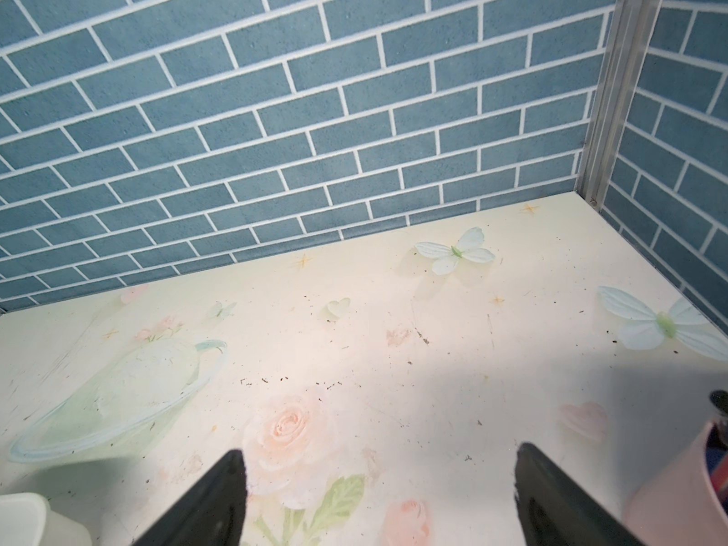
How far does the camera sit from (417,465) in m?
0.27

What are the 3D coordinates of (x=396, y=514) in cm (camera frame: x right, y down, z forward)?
(2.7, 18.9, 25.0)

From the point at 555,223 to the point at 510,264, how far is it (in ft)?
0.35

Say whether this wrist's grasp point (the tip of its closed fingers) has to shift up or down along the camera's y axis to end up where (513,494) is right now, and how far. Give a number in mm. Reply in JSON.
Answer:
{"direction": "down", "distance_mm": 114}

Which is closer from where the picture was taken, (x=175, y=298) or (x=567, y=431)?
(x=567, y=431)

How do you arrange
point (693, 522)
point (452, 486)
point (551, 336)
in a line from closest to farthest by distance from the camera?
1. point (693, 522)
2. point (452, 486)
3. point (551, 336)

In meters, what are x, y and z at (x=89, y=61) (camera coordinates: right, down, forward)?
(-0.355, -0.255, 0.414)

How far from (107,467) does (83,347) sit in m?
0.26

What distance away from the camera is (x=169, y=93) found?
0.44 m

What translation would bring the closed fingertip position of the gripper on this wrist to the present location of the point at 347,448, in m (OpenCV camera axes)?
(-0.019, 0.108, 0.204)

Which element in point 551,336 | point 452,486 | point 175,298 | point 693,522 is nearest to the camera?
point 693,522

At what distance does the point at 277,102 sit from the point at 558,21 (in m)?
0.38

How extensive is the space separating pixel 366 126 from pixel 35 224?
61.3 centimetres

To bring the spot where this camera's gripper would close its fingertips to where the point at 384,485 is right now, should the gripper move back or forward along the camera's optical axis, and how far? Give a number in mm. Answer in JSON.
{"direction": "forward", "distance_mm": 174}

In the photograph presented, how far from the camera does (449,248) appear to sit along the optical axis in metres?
0.47

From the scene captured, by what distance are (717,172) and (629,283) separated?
13.2 centimetres

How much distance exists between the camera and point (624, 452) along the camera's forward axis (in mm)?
243

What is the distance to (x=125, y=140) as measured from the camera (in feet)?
1.56

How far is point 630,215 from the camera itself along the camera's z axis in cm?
45.0

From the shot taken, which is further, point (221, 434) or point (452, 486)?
point (221, 434)

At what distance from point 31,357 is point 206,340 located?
34.7cm

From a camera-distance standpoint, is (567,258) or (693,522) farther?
(567,258)

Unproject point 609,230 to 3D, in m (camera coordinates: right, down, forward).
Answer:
(0.344, -0.055, 0.422)

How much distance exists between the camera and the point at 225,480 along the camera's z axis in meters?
0.08

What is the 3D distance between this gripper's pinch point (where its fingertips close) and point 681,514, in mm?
180

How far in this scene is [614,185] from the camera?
471 mm

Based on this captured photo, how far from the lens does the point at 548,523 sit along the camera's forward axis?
0.07 metres
